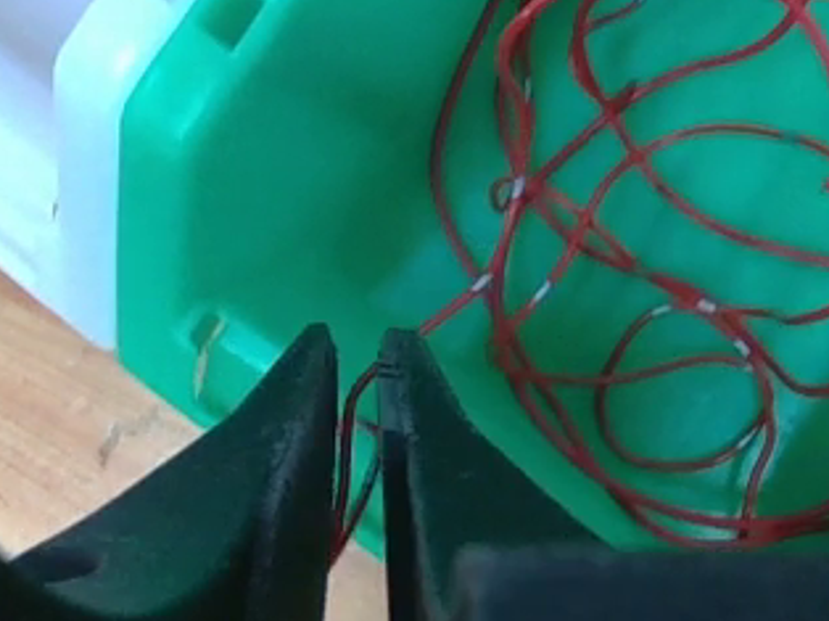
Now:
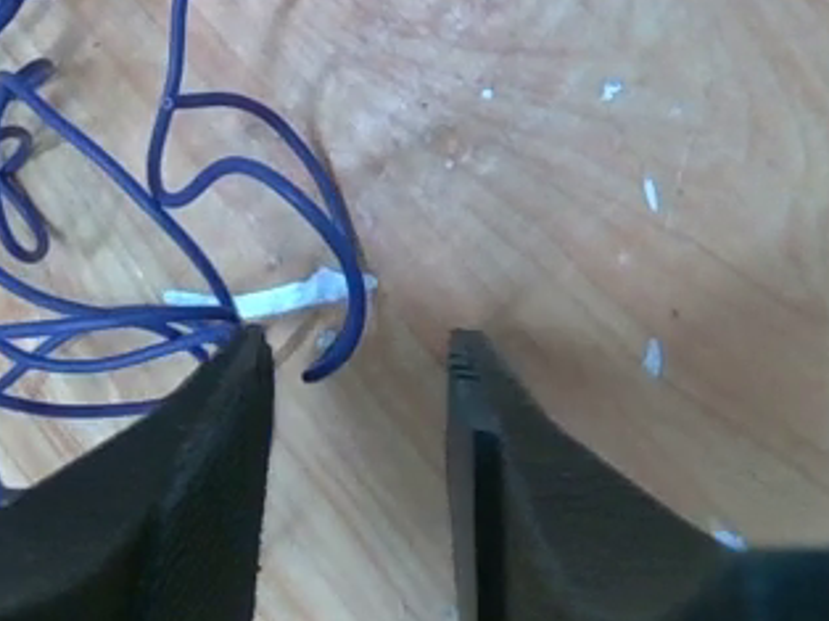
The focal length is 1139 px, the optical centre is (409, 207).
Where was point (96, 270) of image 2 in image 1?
out of view
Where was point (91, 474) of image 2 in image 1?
on the gripper
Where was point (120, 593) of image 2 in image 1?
on the gripper
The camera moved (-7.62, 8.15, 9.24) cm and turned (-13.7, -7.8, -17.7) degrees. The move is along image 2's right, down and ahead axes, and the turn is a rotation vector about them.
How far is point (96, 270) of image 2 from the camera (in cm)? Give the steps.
In image 1: out of view, so can't triangulate
Depth by eye ≈ 17.3 cm
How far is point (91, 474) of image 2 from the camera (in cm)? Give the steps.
In image 1: it moves with the camera, so can't triangulate
Depth by eye ≈ 9.4 cm
